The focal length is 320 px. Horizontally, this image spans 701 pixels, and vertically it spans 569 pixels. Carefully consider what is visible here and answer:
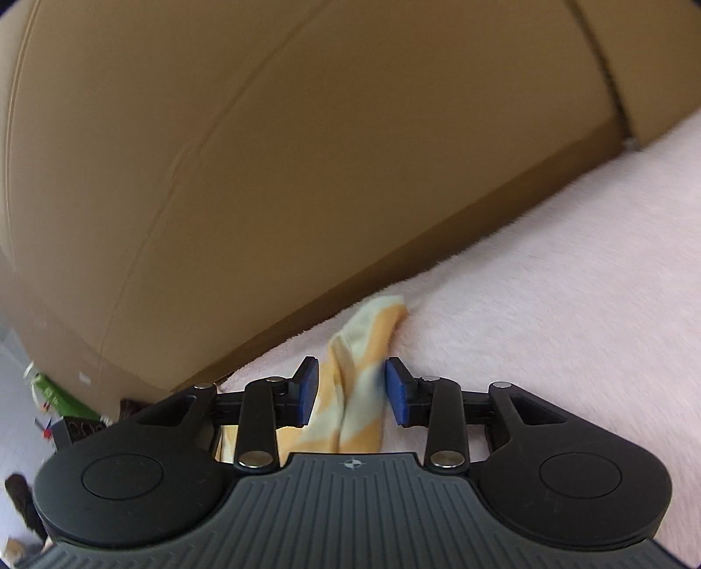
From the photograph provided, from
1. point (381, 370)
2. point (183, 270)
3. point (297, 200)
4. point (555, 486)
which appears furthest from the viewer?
point (183, 270)

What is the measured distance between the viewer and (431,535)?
1.47 inches

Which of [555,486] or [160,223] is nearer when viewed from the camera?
[555,486]

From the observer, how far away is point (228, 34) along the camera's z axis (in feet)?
0.439

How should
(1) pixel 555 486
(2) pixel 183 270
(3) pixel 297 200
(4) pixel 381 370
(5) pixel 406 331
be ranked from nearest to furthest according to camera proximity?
(1) pixel 555 486
(4) pixel 381 370
(5) pixel 406 331
(3) pixel 297 200
(2) pixel 183 270

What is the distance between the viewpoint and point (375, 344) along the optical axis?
0.529 ft

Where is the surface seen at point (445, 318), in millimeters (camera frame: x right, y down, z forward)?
(47, 17, 163)

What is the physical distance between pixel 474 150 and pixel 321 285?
15.8 cm

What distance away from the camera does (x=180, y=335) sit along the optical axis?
1.157 feet

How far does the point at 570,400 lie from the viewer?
0.088 metres

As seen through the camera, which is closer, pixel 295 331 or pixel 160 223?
pixel 160 223

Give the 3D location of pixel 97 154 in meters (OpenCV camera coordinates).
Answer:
(-0.208, -0.106, 0.188)

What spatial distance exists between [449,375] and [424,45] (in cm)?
16.5

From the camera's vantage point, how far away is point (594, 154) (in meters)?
0.158

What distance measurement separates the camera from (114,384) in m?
0.578

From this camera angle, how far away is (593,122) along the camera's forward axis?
0.144 m

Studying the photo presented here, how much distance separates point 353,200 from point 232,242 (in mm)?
103

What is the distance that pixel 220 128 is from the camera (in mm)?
177

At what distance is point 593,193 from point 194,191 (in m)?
0.254

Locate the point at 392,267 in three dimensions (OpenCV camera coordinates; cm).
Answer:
(2.8, -1.3, 24.5)

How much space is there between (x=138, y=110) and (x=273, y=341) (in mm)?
249

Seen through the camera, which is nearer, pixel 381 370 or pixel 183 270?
pixel 381 370

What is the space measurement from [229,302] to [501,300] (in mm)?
244
